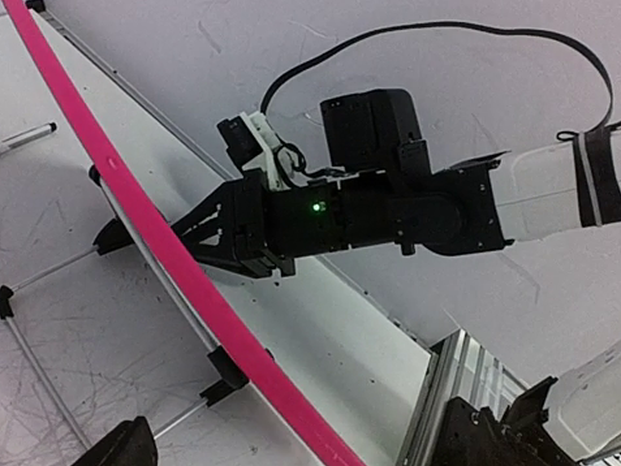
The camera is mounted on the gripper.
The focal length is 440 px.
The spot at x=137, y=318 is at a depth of thirty-four centimetres.
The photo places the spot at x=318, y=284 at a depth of forty-seven centimetres.
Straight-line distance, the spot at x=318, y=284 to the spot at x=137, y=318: twenty centimetres.
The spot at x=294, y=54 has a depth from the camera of forty-two centimetres.
